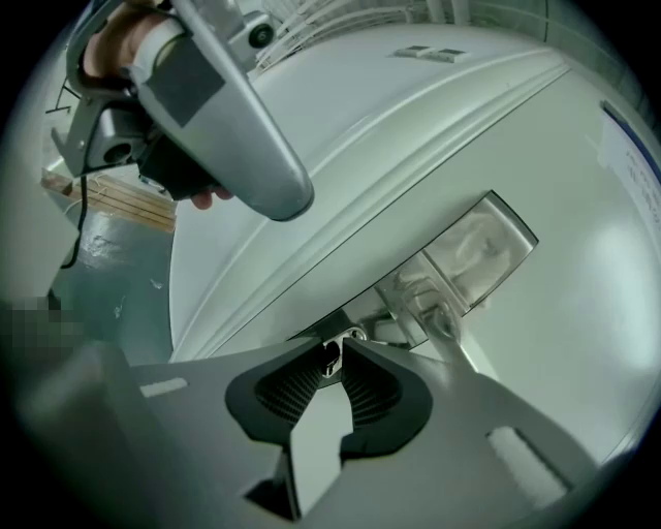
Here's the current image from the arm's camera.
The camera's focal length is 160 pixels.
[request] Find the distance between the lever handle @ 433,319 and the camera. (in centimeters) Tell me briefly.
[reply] The lever handle @ 433,319 appears at a camera distance of 10.1 centimeters.
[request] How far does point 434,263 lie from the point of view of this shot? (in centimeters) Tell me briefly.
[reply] Looking through the camera, point 434,263 is about 11.2 centimeters away.
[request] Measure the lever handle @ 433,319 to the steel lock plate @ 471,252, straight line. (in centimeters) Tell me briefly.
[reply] The lever handle @ 433,319 and the steel lock plate @ 471,252 are 6.1 centimeters apart.
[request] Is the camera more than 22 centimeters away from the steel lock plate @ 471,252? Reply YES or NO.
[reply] NO
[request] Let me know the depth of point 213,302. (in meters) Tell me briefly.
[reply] The z-distance from the camera to point 213,302 is 0.274 meters.
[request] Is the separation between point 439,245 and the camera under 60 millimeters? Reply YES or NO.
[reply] NO
